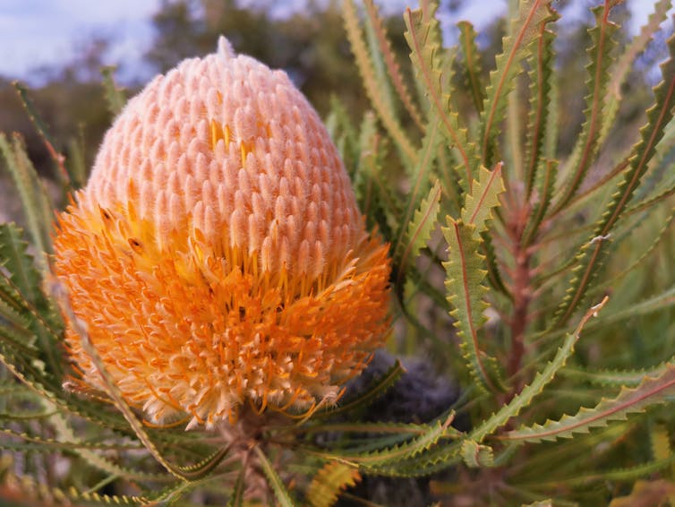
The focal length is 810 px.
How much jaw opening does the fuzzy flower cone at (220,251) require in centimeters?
Approximately 10.4 centimeters.

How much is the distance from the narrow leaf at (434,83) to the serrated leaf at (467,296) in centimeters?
Approximately 6.5 centimeters.

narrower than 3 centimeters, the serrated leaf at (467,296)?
Yes.

